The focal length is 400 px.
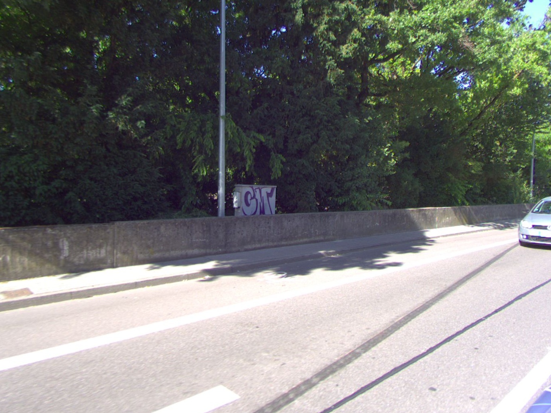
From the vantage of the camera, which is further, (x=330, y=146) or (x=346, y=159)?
(x=346, y=159)

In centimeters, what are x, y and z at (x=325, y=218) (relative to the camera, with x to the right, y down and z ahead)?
(137, 31, 1130)

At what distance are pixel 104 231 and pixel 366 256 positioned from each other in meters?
5.82

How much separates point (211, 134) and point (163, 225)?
3.75 m

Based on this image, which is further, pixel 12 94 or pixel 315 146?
pixel 315 146

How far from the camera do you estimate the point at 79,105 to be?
707 cm

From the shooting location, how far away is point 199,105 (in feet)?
35.2

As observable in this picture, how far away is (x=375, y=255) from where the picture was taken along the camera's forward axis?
32.1 feet

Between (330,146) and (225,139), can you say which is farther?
(330,146)

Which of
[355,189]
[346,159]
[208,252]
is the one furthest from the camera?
[346,159]

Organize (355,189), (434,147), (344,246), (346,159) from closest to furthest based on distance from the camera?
(344,246)
(355,189)
(346,159)
(434,147)

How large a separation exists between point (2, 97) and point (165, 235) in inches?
148

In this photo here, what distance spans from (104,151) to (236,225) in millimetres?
3241

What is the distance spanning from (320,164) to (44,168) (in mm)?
7725

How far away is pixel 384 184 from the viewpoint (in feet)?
47.3

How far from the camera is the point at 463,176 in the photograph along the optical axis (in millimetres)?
21162

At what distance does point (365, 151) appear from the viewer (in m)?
13.5

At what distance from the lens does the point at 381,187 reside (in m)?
14.5

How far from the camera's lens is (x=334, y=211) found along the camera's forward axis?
38.1 feet

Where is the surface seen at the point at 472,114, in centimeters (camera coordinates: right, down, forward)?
(1003, -456, 2136)

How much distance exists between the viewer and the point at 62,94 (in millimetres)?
8264

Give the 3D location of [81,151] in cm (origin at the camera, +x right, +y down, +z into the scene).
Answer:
(-395, -107, 777)

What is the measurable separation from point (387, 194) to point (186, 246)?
33.2 ft
